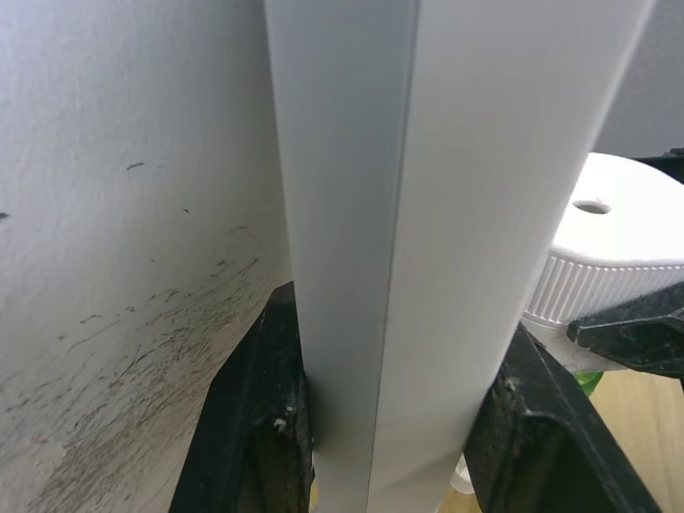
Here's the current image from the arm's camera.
Q1. Given the spot at column 103, row 464 and the spot at column 84, row 232, return the one closer to the camera.
A1. The spot at column 84, row 232 is closer to the camera.

Q2. i need the depth for the spot at column 435, row 412
A2. Approximately 6 cm.

Q3. The spot at column 456, row 338 is how far from the camera?
A3. Depth: 5 cm.

Q4. Which of the spot at column 145, row 98 or the spot at column 675, row 332 is the shorter distance from the camera?
A4. The spot at column 145, row 98 is nearer the lens.

Q5. Checking: how far is the spot at column 296, row 269 from my camera right now?
A5. Depth: 6 cm.

